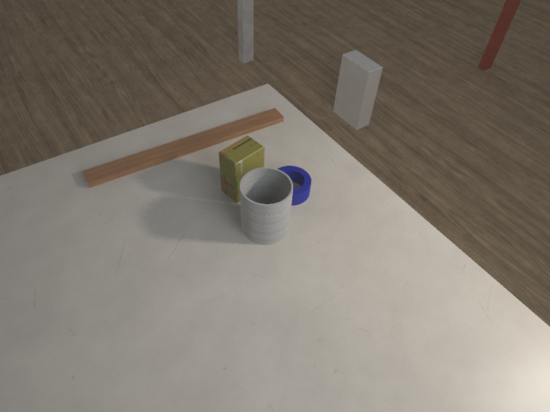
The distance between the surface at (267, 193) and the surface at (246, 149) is 53 mm.
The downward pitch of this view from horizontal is 48°.
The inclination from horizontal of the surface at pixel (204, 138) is 1°.
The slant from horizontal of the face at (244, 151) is 1°.
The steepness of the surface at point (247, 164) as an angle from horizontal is 90°.
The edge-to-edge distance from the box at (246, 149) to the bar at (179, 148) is 69 mm.
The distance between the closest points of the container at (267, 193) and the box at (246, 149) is 19 mm.
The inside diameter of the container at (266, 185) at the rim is 50 mm.
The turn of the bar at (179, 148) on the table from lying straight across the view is 31°.
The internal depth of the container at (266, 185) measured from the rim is 56 mm.
